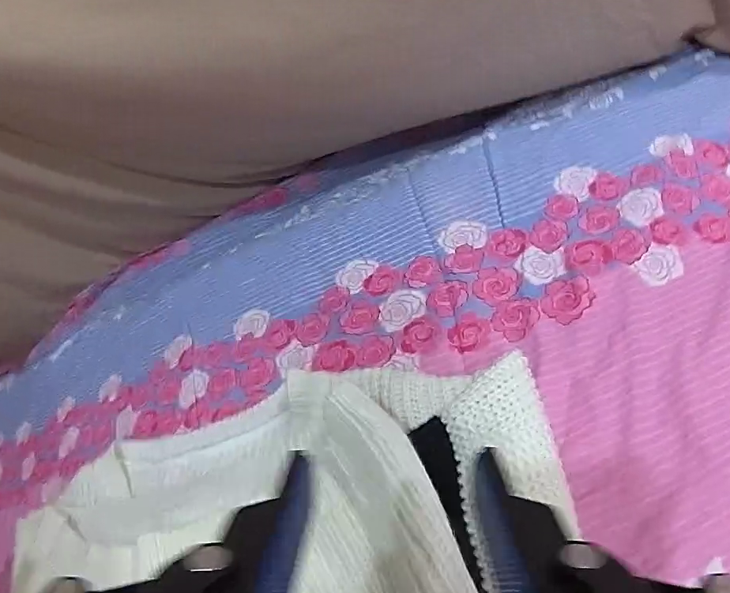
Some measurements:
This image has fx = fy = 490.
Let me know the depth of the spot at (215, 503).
293mm
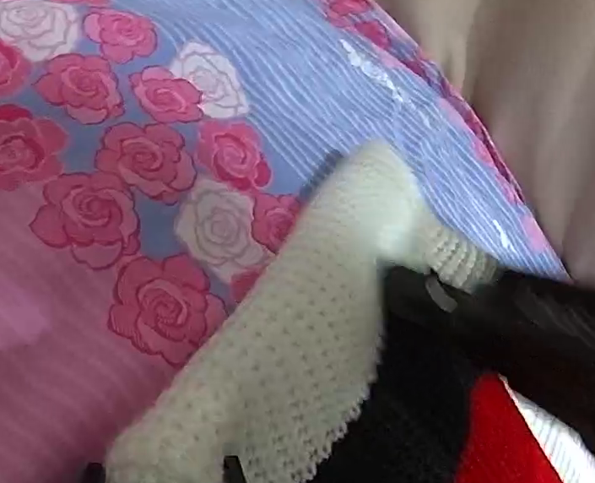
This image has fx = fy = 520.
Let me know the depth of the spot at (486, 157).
372mm
